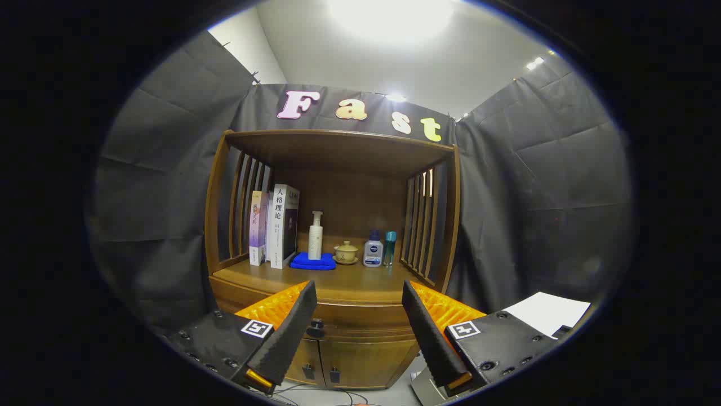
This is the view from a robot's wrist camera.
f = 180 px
<question>Which is nearer to the camera, would you say: the small lotion bottle at 373,249 or the drawer at 360,316?
A: the drawer
B: the small lotion bottle</question>
<answer>A</answer>
<question>From this vantage point, how far off is the folded blue cloth at 307,264?
A: 73.0 cm
B: 31.8 cm
C: 48.2 cm
D: 110.5 cm</question>
<answer>C</answer>
<question>Which object has the greater depth, the white pump bottle at 316,235 or the wooden cabinet at 337,344?
A: the white pump bottle
B: the wooden cabinet</question>
<answer>A</answer>
<question>distance camera the small dark knob at 317,324
A: 5.1 cm
B: 9.1 cm
C: 29.4 cm
D: 16.4 cm</question>
<answer>C</answer>
<question>How far does the lidded tea cup at 346,252 lie from the point of view of this shot?
A: 55.7 cm
B: 83.8 cm</question>
<answer>A</answer>
<question>Does the countertop at 349,281 appear deeper in the image than the spot at pixel 480,115?
A: Yes
B: No</question>
<answer>B</answer>
